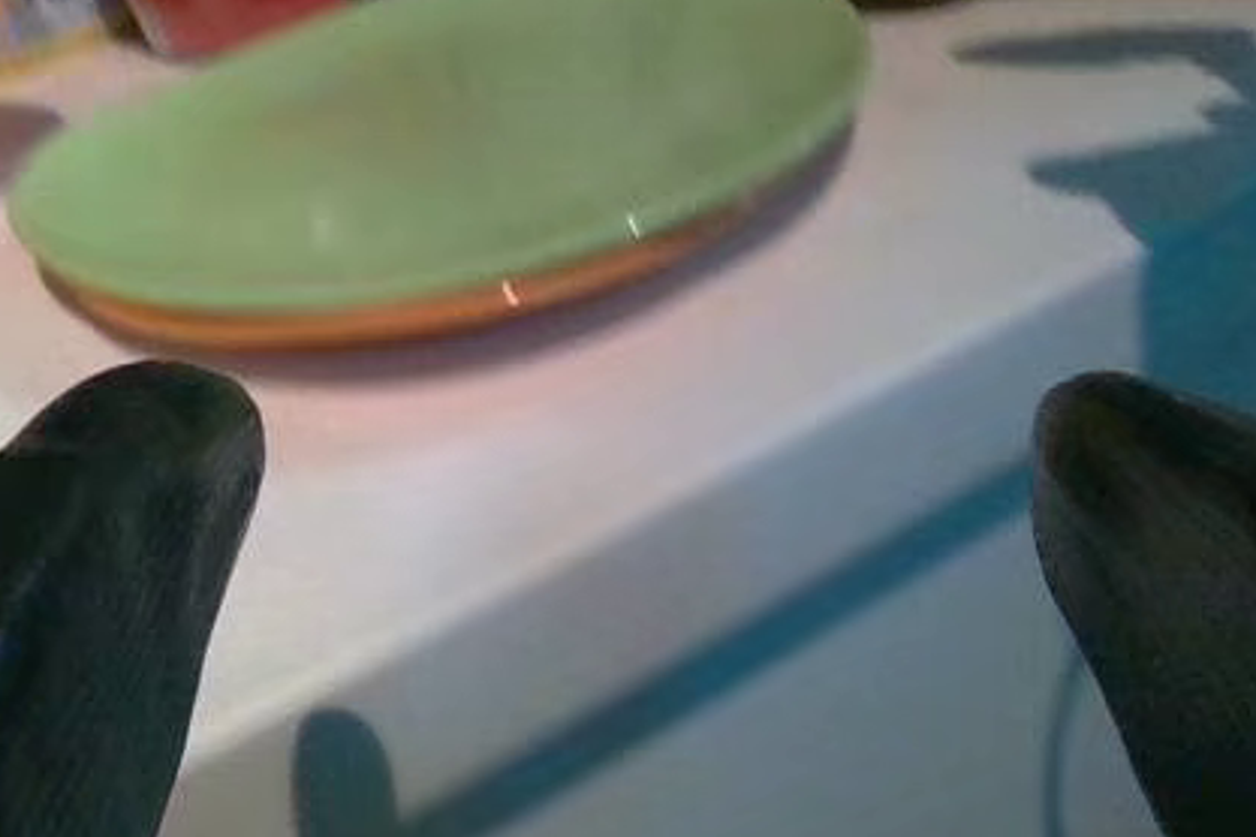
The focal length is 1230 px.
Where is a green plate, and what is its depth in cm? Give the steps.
Pixel: (411, 188)
Opposite edges: (48, 270), (847, 9)
Span in the image = √((847 - 48)² + (270 - 9)²) = 841 px
Actual span ≈ 20.5 cm
Depth = focal length × actual span / span in the image = 1230 × 20.5 / 841 = 30.0 cm
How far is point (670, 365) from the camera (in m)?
0.229
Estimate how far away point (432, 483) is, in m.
0.215
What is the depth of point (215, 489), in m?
0.092
